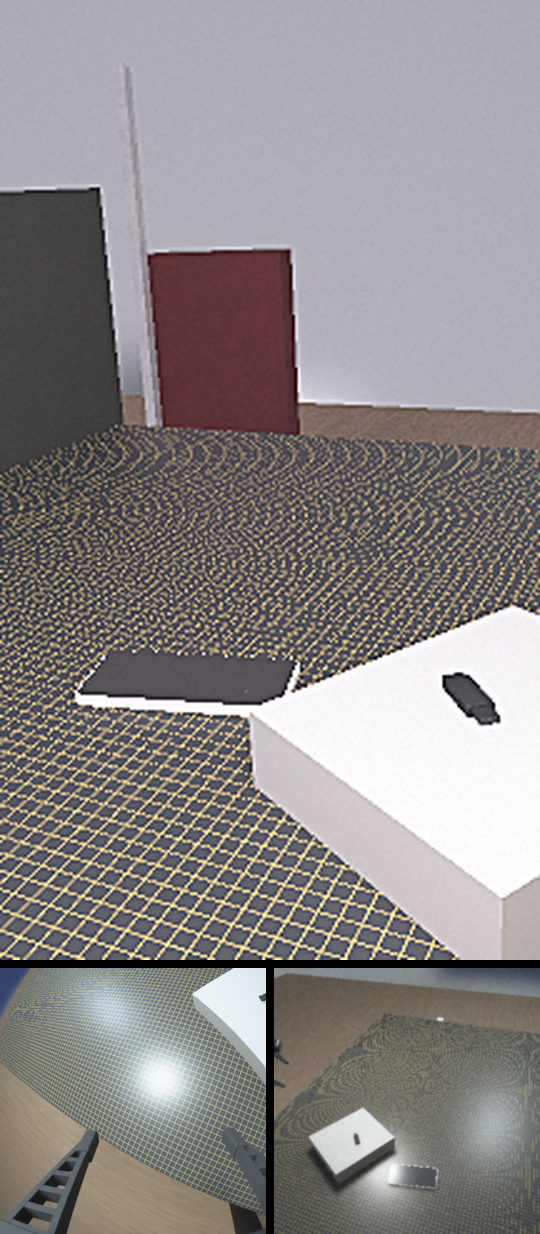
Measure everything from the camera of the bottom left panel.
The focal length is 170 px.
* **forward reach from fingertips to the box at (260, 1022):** 17 cm
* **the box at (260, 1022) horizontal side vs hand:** Right
